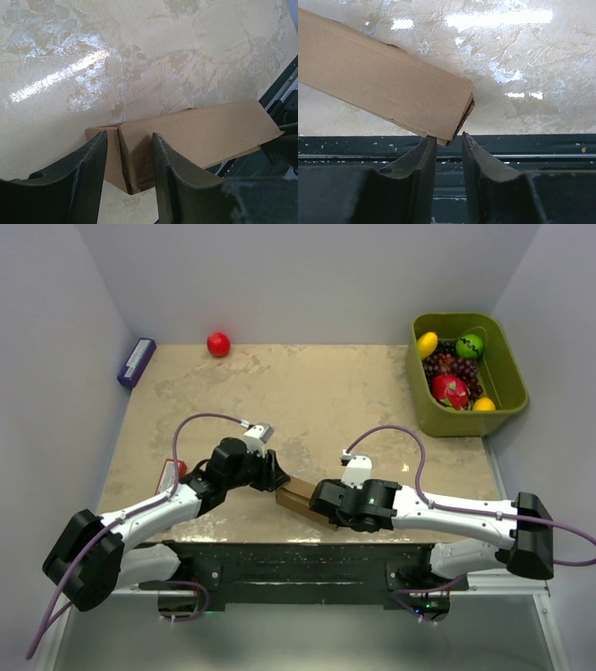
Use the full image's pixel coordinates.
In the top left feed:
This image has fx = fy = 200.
depth of the box at (202, 128) ... 18 cm
the box at (202, 128) sideways distance from gripper ... 7 cm to the right
